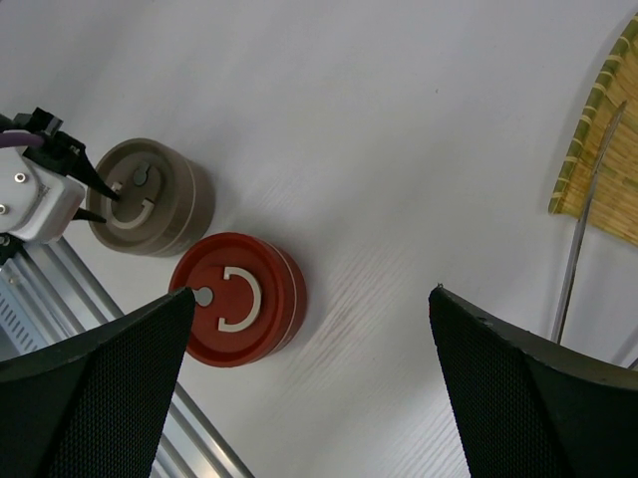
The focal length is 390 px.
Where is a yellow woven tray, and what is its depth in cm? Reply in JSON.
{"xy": [614, 208], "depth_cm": 28.6}
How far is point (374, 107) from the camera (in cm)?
38.1
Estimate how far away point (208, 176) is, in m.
0.429
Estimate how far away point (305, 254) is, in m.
0.381
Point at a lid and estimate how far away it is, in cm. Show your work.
Position in the image: (240, 279)
Opposite edges: (219, 234), (254, 359)
Apparent size = sqrt((254 - 219)**2 + (359 - 234)**2) = 130 px
Physical size ~ 11.1 cm
Depth = focal length * physical size / apparent size = 390 * 11.1 / 130 = 33.3 cm
